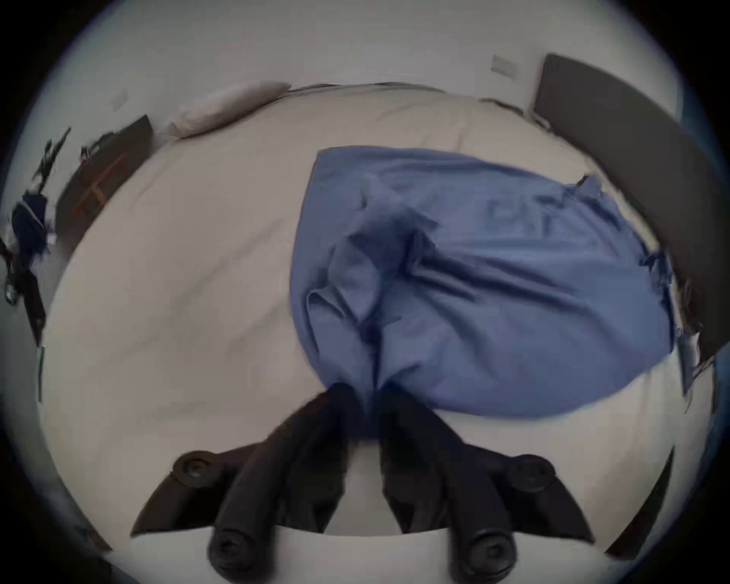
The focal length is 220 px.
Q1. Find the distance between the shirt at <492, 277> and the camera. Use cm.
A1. ~13.5 cm

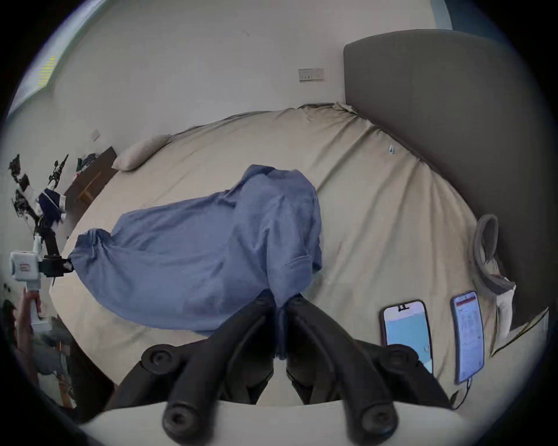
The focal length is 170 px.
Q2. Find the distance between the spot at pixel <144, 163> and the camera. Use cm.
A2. ~82.2 cm

